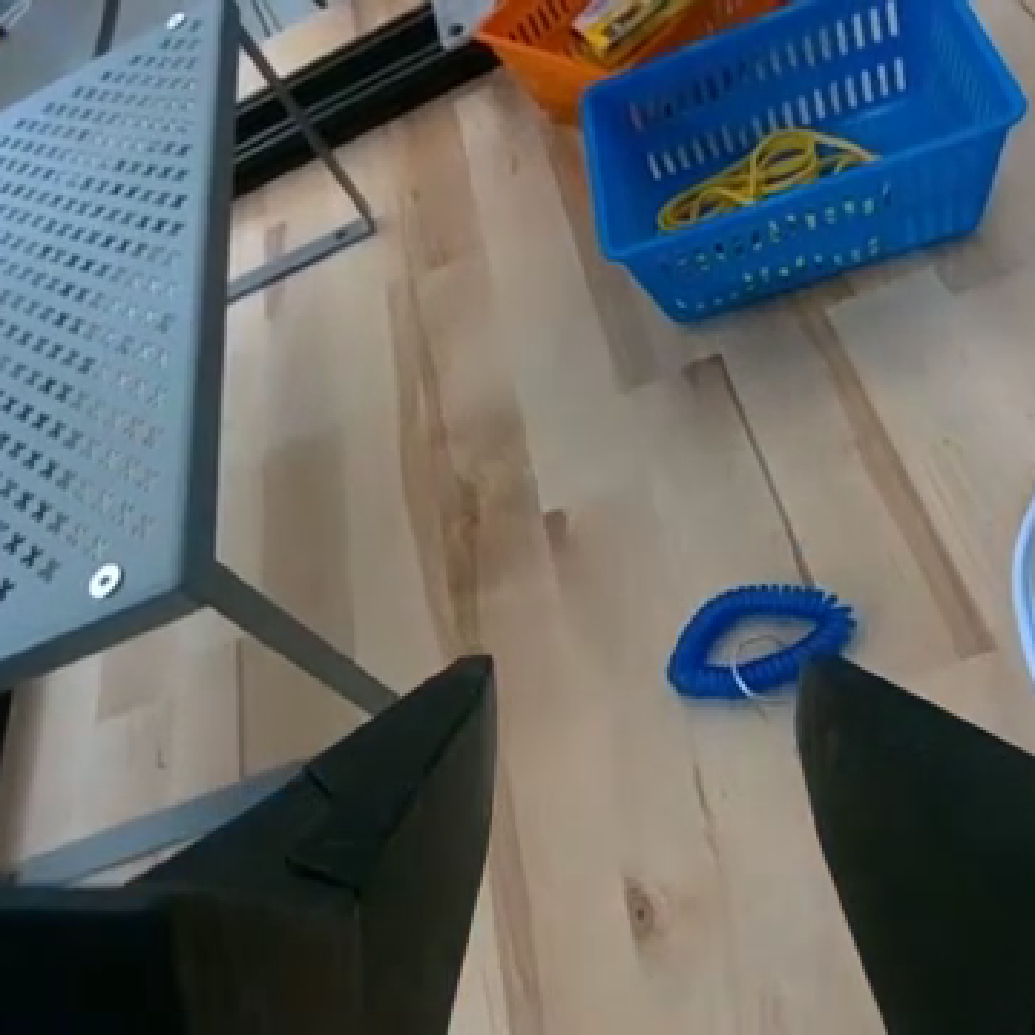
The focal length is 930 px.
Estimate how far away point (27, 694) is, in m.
0.43
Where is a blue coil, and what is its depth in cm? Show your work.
Pixel: (705, 679)
Opposite edges: (679, 641), (849, 641)
Apparent span = 849 − 679 = 170 px
Physical span ≈ 5.5 cm
Depth = focal length × physical span ÷ apparent span = 930 × 5.5 ÷ 170 = 30.1 cm
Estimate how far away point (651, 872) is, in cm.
28.6
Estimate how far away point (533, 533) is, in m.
0.37
